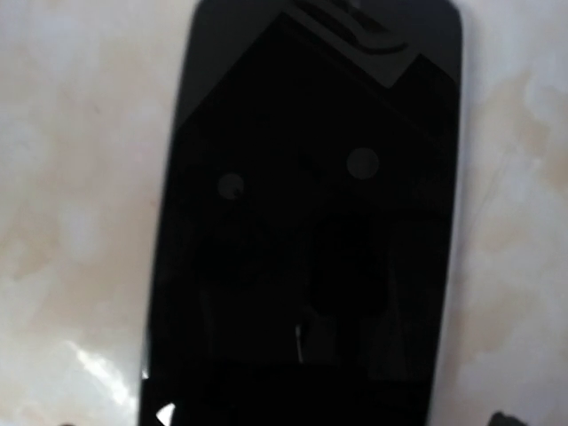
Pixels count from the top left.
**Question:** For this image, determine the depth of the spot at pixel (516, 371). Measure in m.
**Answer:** 0.102 m

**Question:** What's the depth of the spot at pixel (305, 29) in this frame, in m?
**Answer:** 0.109 m

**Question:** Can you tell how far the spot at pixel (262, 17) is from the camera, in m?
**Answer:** 0.110 m

